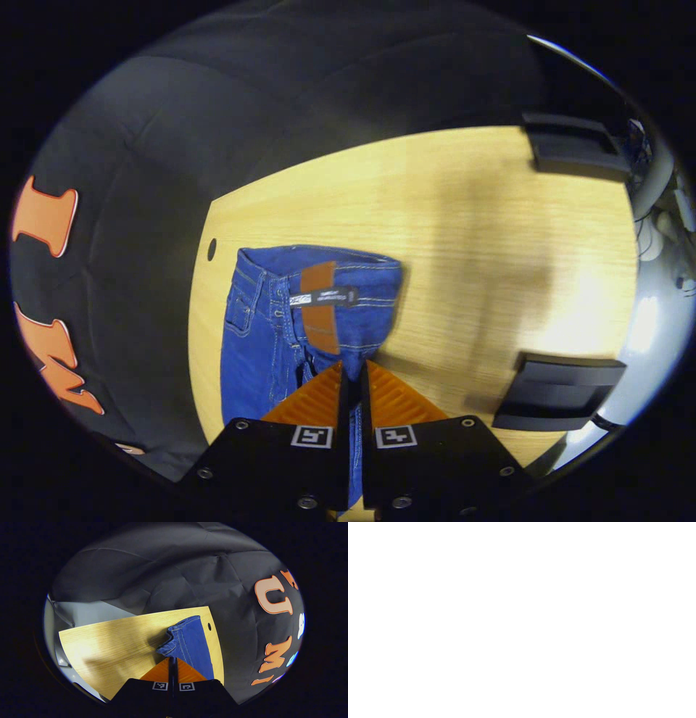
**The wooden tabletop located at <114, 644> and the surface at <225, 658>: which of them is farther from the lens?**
The surface at <225, 658>.

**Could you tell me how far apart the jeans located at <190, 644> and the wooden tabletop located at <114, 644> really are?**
0.262 metres.

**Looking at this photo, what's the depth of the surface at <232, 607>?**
0.541 metres.

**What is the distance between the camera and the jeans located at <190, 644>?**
0.320 metres.

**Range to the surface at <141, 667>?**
0.159 metres.

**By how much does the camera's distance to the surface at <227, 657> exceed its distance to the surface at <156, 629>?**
0.431 metres.

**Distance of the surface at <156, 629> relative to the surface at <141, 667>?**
0.115 metres.

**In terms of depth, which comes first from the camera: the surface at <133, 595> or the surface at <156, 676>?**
The surface at <156, 676>.

